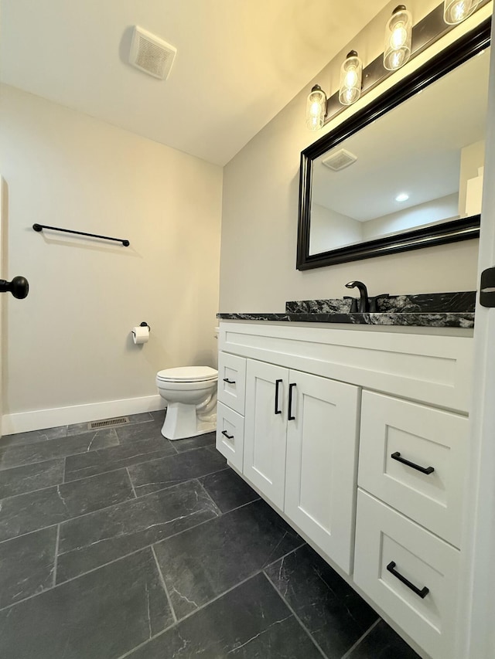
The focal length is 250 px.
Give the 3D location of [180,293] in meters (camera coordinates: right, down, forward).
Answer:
(-0.61, -0.33, 2.33)

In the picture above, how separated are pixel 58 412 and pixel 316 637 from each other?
198 centimetres

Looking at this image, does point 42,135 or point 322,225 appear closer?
point 322,225

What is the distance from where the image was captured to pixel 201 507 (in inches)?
44.2

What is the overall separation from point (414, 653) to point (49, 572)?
1085mm

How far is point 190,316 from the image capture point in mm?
2391

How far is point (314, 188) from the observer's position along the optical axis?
1.49 metres

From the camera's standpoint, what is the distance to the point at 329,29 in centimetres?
127

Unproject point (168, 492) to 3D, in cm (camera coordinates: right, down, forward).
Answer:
(-37, 78, 121)

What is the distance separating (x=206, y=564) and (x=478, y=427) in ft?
3.14

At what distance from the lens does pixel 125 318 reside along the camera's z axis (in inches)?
82.4

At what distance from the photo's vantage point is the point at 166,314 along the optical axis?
7.45 feet

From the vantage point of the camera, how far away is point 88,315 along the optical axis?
195cm

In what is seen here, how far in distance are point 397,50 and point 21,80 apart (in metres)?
2.17

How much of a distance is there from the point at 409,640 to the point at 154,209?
8.61ft

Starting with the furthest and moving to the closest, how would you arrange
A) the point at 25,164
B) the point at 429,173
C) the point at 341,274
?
1. the point at 25,164
2. the point at 341,274
3. the point at 429,173

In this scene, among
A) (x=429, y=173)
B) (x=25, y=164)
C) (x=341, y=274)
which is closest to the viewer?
(x=429, y=173)

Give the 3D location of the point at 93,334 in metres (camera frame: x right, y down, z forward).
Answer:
(-1.20, 0.04, 1.98)

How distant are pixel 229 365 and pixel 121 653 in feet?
3.04

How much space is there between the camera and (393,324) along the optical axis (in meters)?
0.61

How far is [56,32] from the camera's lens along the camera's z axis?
1.33 m

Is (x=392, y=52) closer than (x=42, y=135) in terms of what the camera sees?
Yes

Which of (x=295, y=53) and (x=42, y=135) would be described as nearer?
(x=295, y=53)
